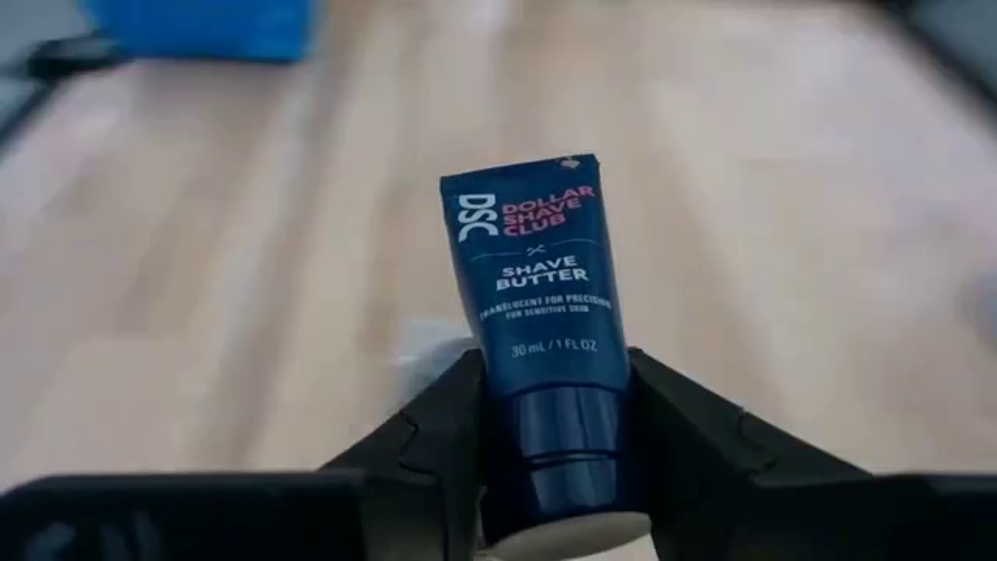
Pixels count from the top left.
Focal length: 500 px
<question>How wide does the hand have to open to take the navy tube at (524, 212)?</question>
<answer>Approximately 24 mm</answer>
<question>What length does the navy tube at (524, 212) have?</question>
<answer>Approximately 63 mm</answer>
